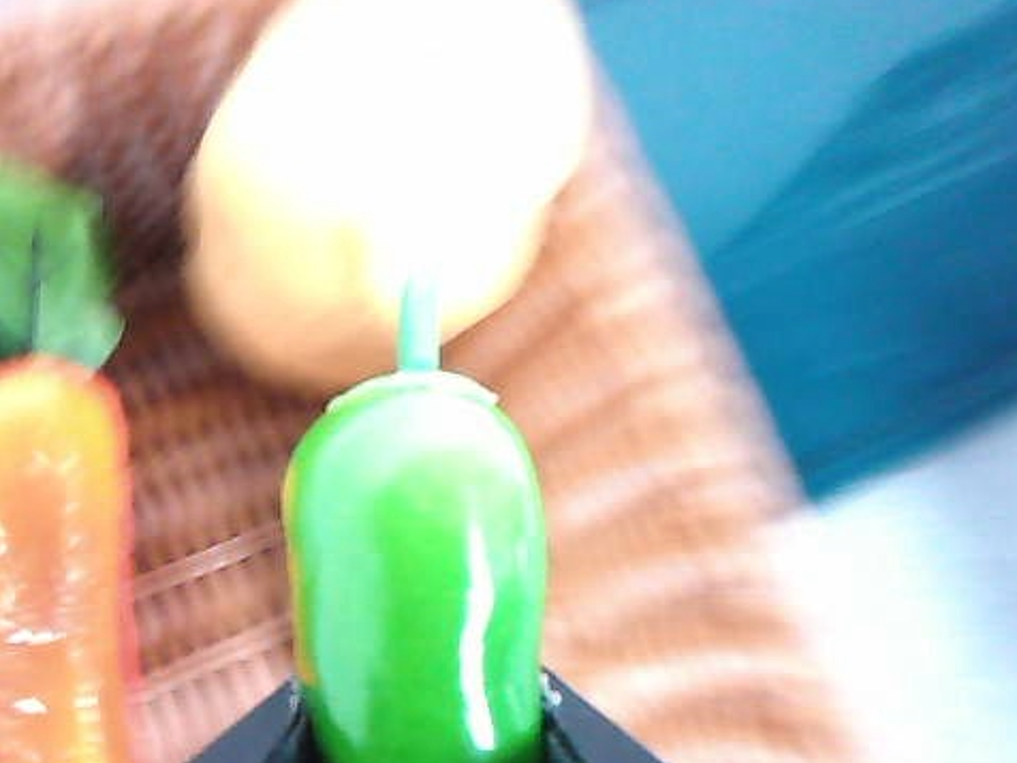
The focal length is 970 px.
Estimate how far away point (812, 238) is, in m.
0.288
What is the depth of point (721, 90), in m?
0.294
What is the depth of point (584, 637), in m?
0.227
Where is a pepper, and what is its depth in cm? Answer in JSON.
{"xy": [419, 633], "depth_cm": 10.1}
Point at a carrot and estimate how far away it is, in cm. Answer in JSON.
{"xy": [35, 578], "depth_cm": 20.0}
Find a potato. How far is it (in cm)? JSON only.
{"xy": [377, 169], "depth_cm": 17.8}
